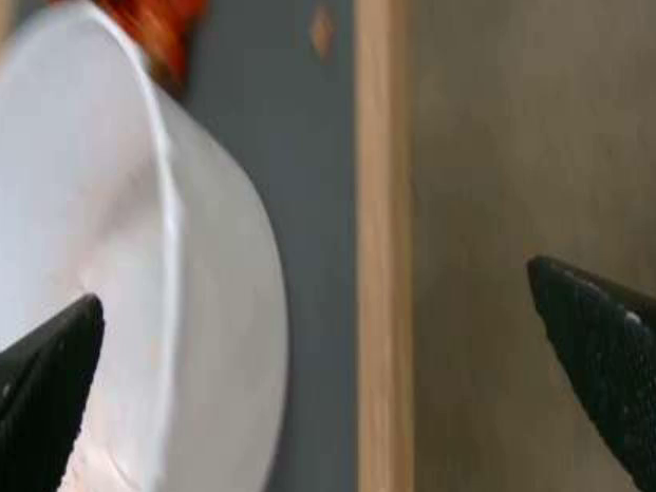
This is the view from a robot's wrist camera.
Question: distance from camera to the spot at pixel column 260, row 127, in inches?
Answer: 10.6 in

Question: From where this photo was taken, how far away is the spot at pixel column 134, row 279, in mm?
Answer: 303 mm

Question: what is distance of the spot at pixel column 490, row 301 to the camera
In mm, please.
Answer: 944 mm

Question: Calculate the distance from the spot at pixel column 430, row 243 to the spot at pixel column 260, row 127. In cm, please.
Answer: 77.4 cm

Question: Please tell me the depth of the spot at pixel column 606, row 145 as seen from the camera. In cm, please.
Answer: 90.1 cm

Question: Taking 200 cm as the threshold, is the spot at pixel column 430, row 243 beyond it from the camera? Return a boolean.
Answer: false

